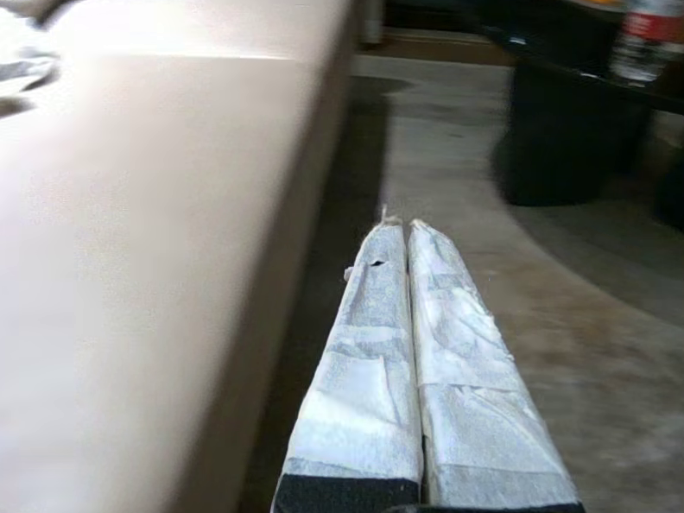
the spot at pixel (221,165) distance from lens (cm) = 60.7
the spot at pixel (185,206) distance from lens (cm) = 54.1
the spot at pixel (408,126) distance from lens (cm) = 161.9
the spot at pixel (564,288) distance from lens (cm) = 110.7
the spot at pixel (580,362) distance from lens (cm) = 95.8
